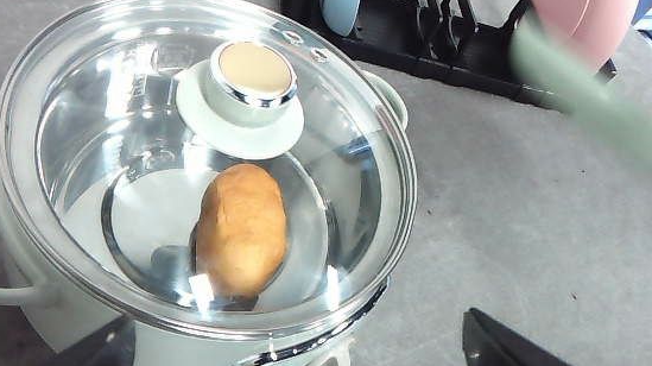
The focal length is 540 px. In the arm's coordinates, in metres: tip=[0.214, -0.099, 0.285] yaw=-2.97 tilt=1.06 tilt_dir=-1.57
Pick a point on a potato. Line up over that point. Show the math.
Potato: at (241, 226)
Where the gripper would land: below the picture
Error right in the picture ≈ 0.008 m
Error up in the picture ≈ 0.141 m
Picture right, in the arm's axes = (cos(yaw), sin(yaw)) = (cos(-2.97), sin(-2.97)) = (-0.985, -0.171)
Picture up, in the arm's axes = (-sin(yaw), cos(yaw)) = (0.171, -0.985)
Move = error right × picture right + error up × picture up = 0.008 × (-0.985, -0.171) + 0.141 × (0.171, -0.985) = (0.016, -0.140) m
New position = tip + move = (0.214, -0.099) + (0.016, -0.140) = (0.230, -0.239) m
Distance to move = √(0.016² + (-0.140)²) = 0.141 m
Already lined up (within 0.02 m)? 0.141 ≥ 0.02, so no
